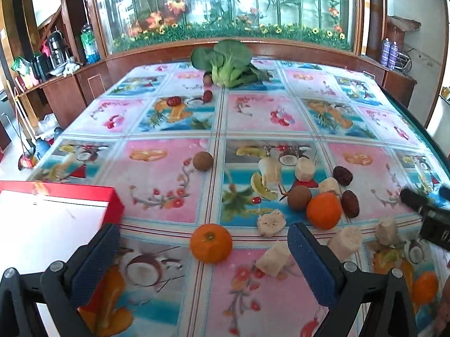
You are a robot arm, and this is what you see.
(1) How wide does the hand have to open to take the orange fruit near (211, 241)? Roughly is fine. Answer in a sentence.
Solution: A grasp on the orange fruit near (211, 241) requires a jaw opening of about 3 cm.
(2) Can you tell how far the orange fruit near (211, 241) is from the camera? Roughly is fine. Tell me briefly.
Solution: The depth at the orange fruit near (211, 241) is 13 cm.
